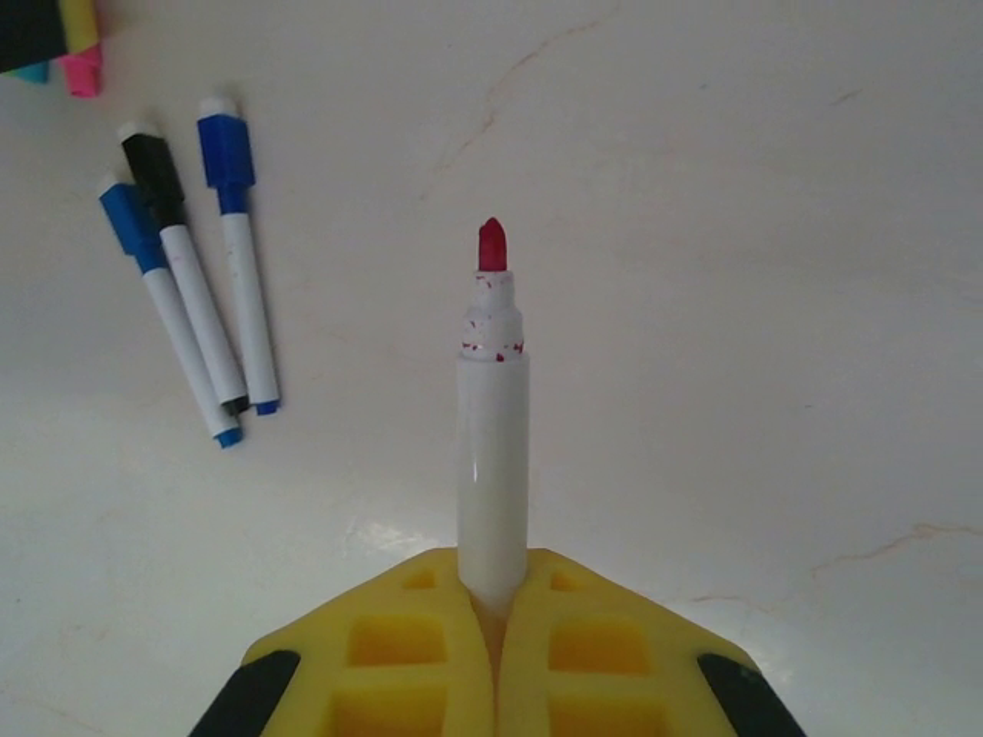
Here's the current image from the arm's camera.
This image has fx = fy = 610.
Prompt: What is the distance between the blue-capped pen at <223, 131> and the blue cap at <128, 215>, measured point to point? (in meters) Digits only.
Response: 0.055

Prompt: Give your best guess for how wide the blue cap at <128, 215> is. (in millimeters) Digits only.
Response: 14

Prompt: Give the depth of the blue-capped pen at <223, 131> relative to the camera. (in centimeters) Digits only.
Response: 20.2

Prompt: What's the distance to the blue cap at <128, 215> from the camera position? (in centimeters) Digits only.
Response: 22.3

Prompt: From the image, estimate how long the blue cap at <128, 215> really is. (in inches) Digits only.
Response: 1.4

